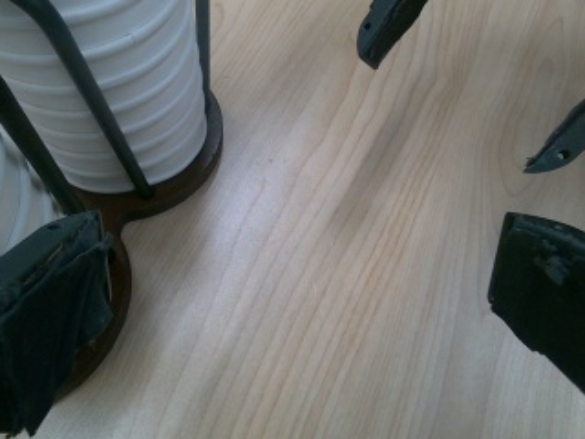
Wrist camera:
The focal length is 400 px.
- the point at (490,416) z distance from camera: 181 mm
- the point at (293,322) depth from viewpoint: 188 mm
- the point at (180,163) depth: 198 mm
- z offset the point at (465,165) from the point at (331,408): 68 mm
- camera distance difference the point at (337,57) vs the point at (185,158): 71 mm
